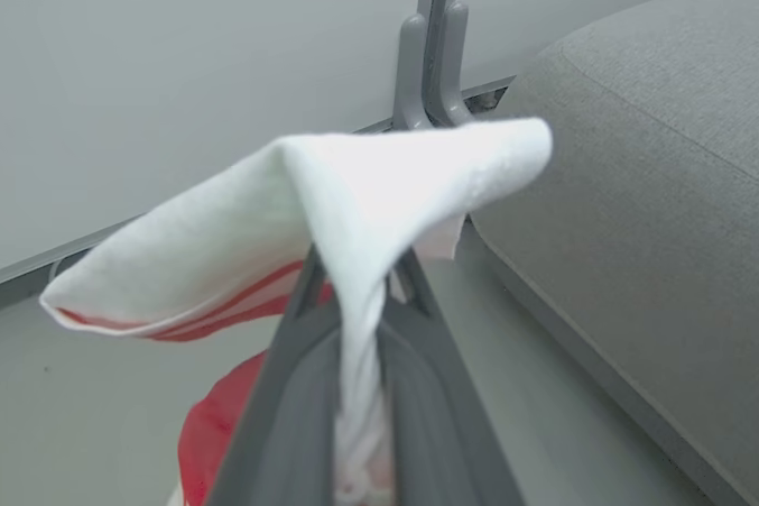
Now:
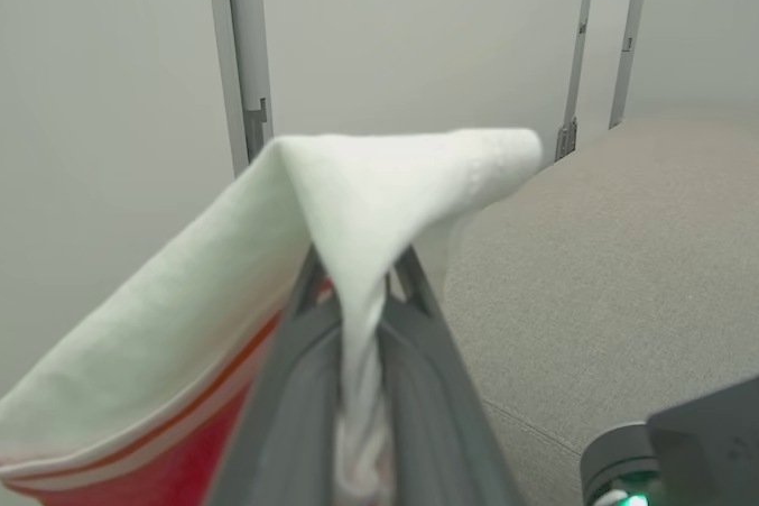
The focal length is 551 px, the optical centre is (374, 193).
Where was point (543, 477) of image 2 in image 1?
out of view
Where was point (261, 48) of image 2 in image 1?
out of view
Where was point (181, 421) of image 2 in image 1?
moved
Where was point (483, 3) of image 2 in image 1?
out of view
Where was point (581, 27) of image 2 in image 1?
out of view
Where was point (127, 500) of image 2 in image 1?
moved
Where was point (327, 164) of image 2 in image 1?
moved
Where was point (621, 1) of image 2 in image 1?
out of view
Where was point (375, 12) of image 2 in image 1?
out of view
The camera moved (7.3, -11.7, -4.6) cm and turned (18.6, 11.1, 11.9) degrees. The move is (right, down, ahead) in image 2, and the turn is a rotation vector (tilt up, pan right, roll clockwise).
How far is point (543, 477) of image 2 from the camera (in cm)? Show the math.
Match in image 1: out of view, so can't triangulate
Depth by eye ≈ 43.0 cm
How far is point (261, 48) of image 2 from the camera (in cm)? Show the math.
Match in image 1: out of view, so can't triangulate
Depth by eye ≈ 73.2 cm
